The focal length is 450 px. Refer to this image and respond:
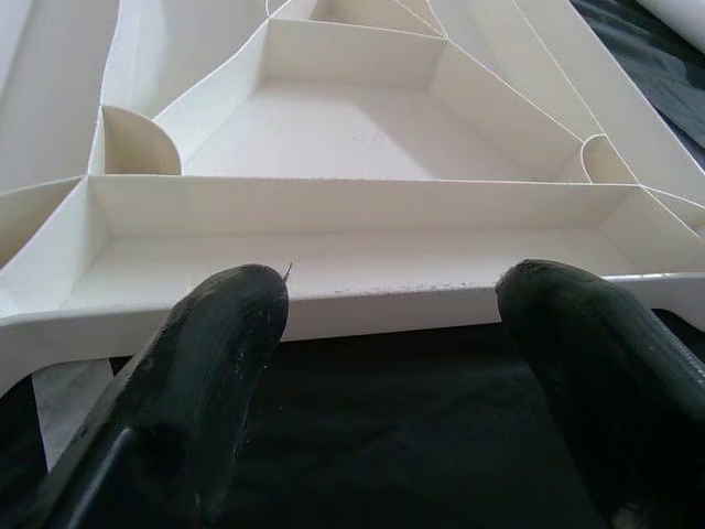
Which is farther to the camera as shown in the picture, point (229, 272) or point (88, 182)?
point (88, 182)

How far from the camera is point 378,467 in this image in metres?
0.149

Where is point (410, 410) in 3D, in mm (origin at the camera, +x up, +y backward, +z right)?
(-54, -162, 19)

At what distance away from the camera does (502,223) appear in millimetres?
216

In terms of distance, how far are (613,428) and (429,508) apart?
9.8 centimetres

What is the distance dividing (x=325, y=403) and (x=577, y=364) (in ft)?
0.330

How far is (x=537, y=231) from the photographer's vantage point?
0.746 feet

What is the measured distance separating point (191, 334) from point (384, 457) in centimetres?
10.8

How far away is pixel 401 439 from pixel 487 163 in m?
0.166

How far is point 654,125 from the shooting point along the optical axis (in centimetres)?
27.3

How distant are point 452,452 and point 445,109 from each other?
20.1 cm

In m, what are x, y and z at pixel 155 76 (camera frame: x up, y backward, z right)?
(0.086, -0.208, -0.095)

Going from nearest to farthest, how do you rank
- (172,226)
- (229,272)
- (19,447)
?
(229,272)
(19,447)
(172,226)

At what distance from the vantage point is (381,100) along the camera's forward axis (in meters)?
0.267

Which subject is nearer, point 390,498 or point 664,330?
point 664,330

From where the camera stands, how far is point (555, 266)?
87 mm

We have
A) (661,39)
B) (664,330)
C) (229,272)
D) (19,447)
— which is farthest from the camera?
(661,39)

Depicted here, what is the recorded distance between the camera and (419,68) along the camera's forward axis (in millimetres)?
273

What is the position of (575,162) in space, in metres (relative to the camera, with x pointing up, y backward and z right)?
(0.054, -0.245, 0.119)

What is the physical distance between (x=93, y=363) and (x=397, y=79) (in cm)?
22.5

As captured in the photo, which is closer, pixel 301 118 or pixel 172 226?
pixel 172 226

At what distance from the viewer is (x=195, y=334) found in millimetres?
66

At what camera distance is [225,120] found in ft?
0.716
